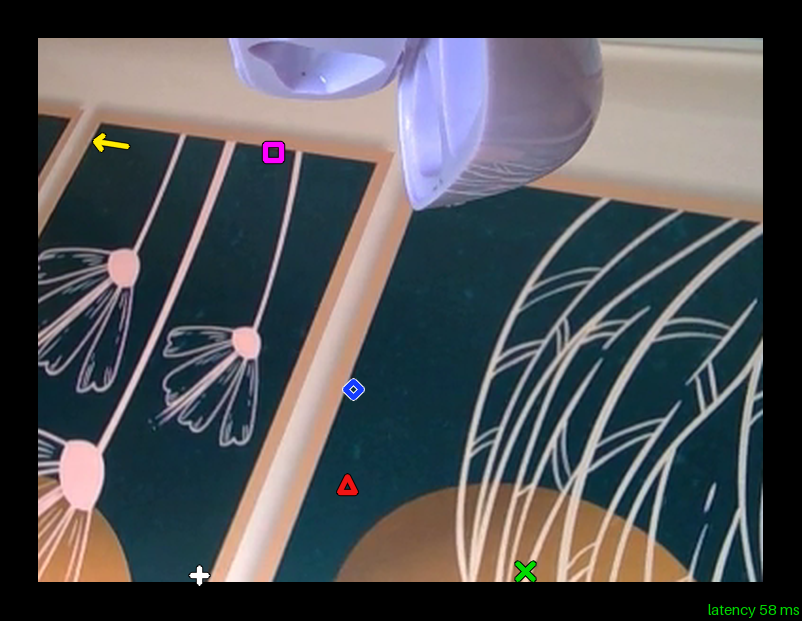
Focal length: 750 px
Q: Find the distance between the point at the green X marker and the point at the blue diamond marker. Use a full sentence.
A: Measured in 3D, the distance from the point at the green X marker to the point at the blue diamond marker is 15.6cm.
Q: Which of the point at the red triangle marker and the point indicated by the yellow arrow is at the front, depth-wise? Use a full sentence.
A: From the camera's viewpoint, the closer of the point at the red triangle marker and the point indicated by the yellow arrow is the point at the red triangle marker.
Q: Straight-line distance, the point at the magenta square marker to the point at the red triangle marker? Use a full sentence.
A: The real-world distance between the point at the magenta square marker and the point at the red triangle marker is approximately 28.1cm.
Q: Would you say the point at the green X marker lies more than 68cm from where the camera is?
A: nope
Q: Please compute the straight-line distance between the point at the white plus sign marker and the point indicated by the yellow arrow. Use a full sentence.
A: The real-world distance between the point at the white plus sign marker and the point indicated by the yellow arrow is approximately 41.9cm.
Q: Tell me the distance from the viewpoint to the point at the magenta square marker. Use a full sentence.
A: Looking through the camera, the point at the magenta square marker is about 61.6cm away.
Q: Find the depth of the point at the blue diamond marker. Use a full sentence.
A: The distance from the camera to the point at the blue diamond marker is 51.9cm.
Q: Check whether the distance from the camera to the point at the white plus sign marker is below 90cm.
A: yep
